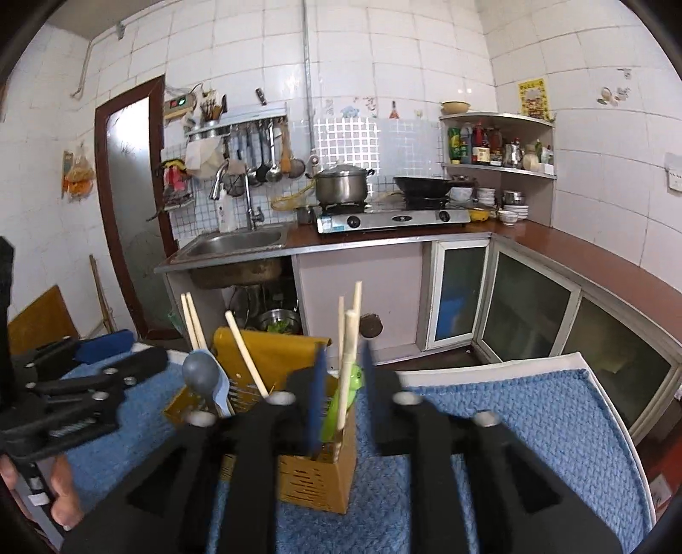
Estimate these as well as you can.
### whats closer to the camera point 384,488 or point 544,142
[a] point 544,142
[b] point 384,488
b

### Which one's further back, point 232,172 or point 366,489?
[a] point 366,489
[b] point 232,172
b

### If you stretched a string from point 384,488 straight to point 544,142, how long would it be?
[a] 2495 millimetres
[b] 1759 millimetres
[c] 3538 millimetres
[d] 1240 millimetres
b

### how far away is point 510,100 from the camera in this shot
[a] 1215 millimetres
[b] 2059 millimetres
a

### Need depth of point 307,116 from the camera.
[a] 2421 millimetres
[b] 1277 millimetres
b

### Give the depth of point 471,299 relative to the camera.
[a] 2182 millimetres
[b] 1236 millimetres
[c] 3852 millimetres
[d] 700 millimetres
b

